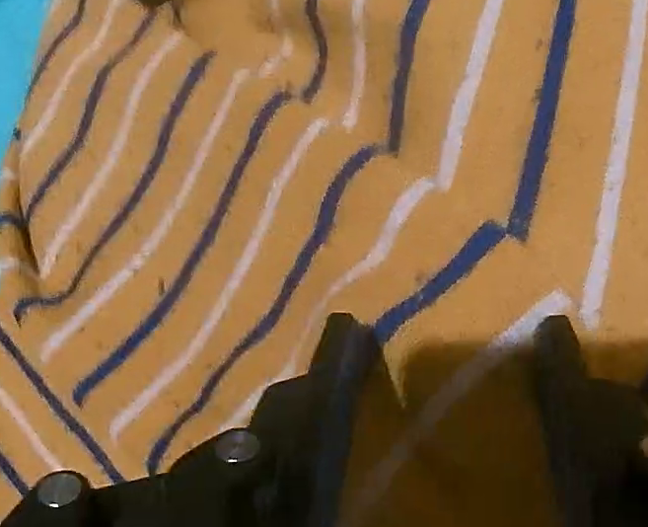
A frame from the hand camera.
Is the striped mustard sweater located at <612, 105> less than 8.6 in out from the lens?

Yes

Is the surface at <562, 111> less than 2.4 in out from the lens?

No

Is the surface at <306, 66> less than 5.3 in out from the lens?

No

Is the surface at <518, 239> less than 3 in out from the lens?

No

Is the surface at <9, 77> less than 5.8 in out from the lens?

No

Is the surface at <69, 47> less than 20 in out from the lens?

Yes

